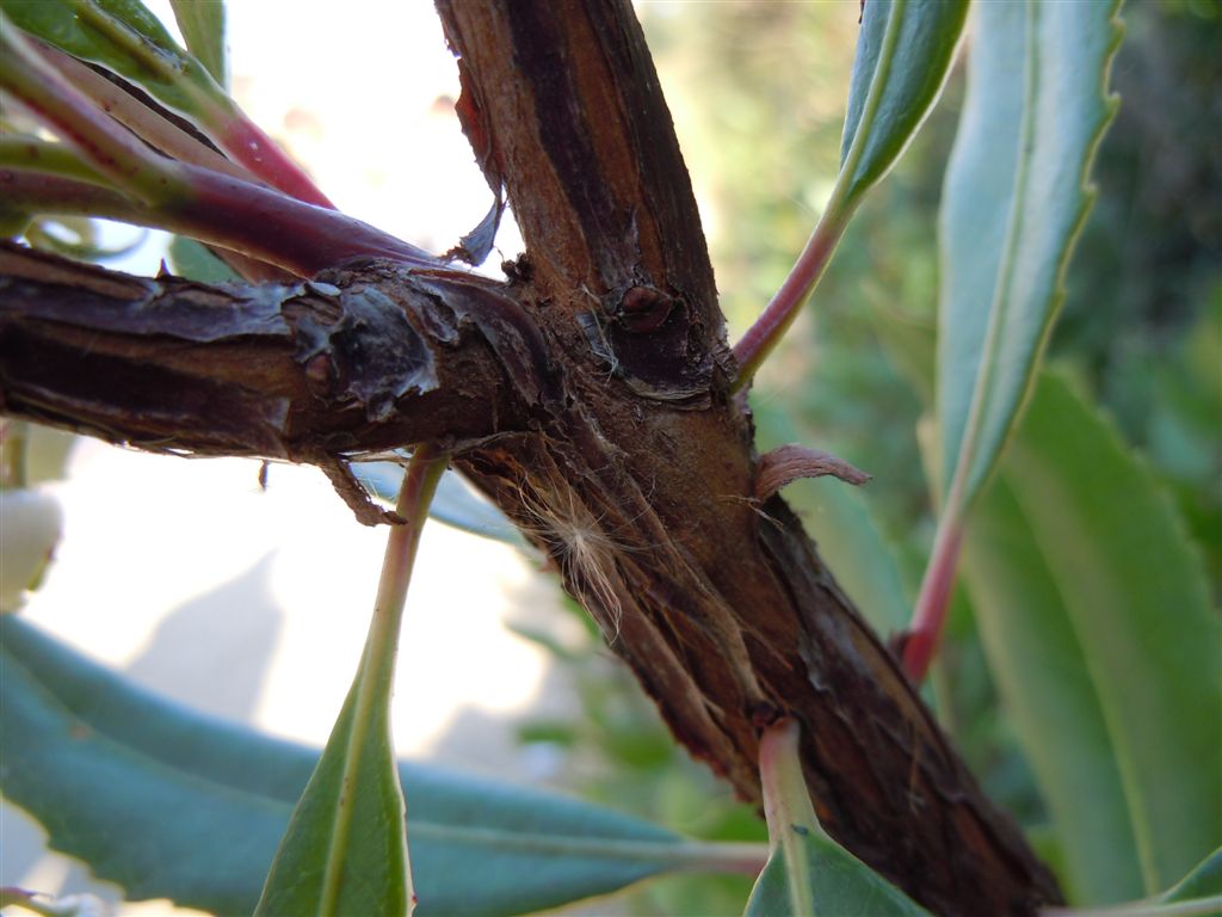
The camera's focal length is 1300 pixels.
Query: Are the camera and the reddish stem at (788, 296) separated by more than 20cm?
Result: No
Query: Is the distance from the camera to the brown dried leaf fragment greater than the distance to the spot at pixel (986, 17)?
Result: No
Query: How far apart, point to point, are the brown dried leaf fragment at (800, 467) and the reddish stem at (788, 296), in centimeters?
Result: About 0.9cm
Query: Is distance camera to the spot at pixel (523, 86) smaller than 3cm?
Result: No
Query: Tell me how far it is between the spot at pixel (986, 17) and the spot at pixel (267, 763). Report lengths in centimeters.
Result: About 7.3cm
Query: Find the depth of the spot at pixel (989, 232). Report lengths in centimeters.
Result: About 9.5cm
